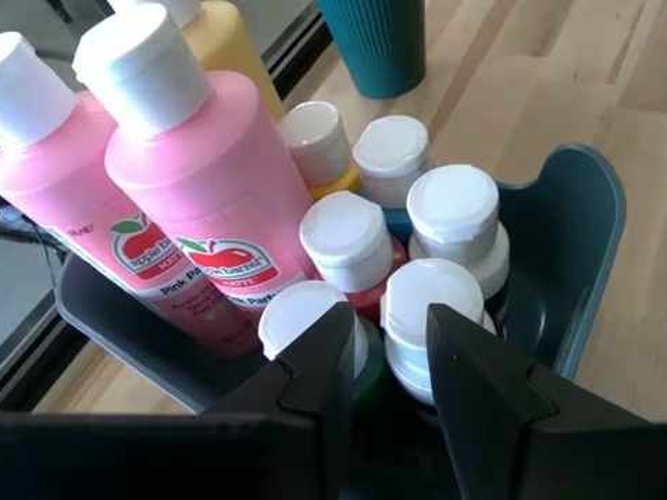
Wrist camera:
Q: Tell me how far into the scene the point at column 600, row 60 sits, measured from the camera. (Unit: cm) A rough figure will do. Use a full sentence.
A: The point at column 600, row 60 sits 29cm from the camera.
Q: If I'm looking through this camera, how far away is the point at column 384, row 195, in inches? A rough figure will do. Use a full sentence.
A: The point at column 384, row 195 sits 6in from the camera.
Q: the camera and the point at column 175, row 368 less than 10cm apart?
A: no
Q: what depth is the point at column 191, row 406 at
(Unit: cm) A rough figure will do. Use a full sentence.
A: Relative to the camera, the point at column 191, row 406 sits at a depth of 14cm.
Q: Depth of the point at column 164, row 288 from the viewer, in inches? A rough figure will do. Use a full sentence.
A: The distance from the camera to the point at column 164, row 288 is 7in.
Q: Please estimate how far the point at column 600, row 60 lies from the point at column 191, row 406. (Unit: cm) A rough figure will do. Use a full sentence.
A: Between the point at column 600, row 60 and the point at column 191, row 406, the distance is 32cm.
